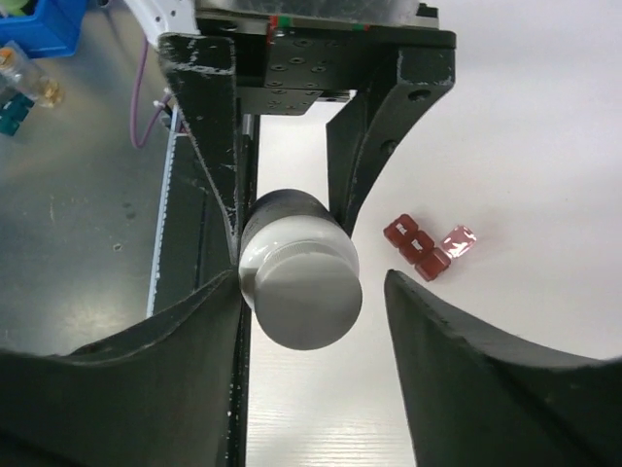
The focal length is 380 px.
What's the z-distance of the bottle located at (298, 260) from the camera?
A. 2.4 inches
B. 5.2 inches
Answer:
B
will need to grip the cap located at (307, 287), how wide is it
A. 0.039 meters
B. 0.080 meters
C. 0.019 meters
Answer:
A
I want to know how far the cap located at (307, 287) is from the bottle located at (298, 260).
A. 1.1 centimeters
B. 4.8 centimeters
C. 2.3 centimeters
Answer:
A
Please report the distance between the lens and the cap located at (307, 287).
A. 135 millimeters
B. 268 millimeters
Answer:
A
